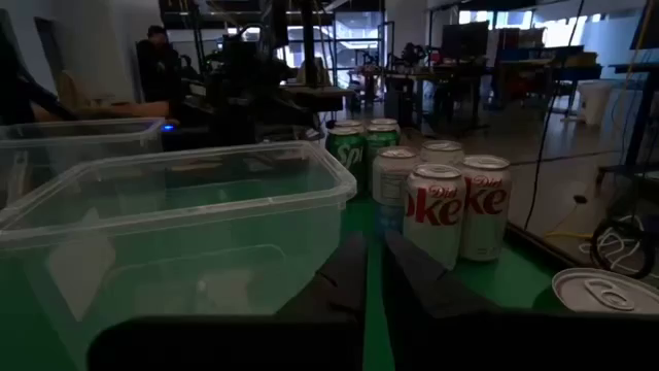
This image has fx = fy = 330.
> What distance separates pixel column 82, row 63 from pixel column 40, row 148? I need it in inches. A rough figure will do.
181 inches or so.
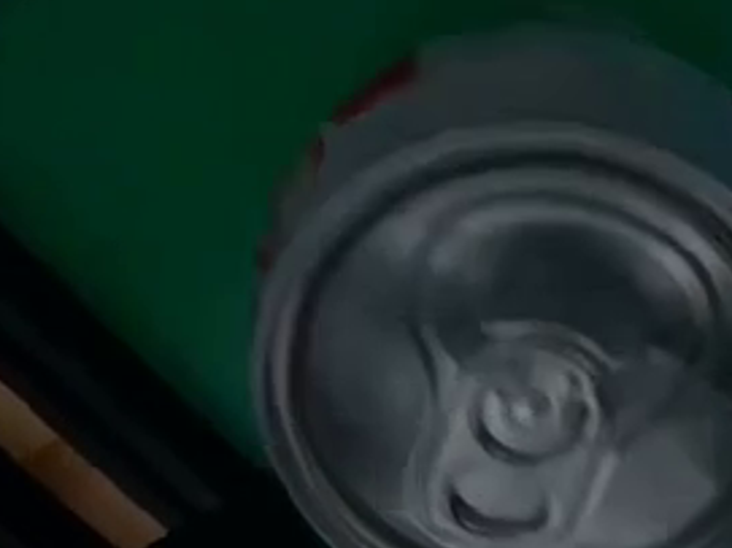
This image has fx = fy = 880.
> What distance separates pixel column 112, row 525 from pixel column 603, row 87? I need it in inches. A rough figure will do.
8 inches or so.
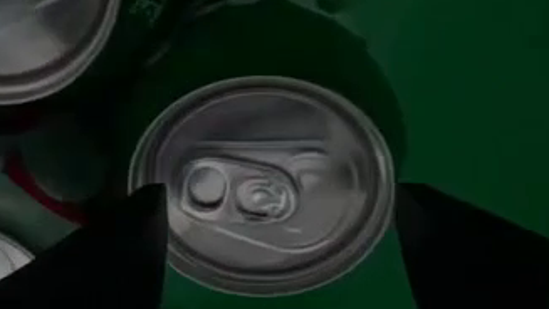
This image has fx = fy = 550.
> What distance separates pixel column 319, row 276 from pixel column 439, row 52? I need it in inches. A rough figure will do.
6 inches or so.
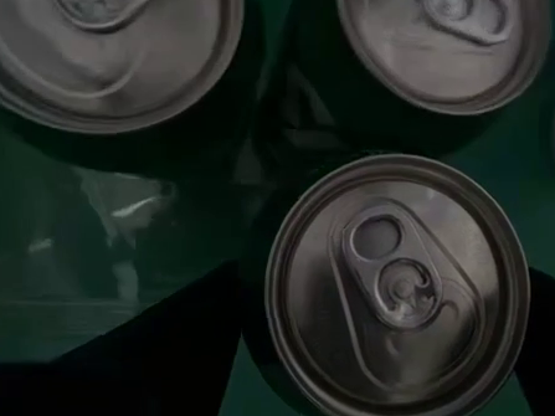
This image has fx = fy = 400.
> What distance separates pixel column 396, row 380 from pixel column 130, row 63? I need it in inches. A rough figure will do.
3 inches or so.
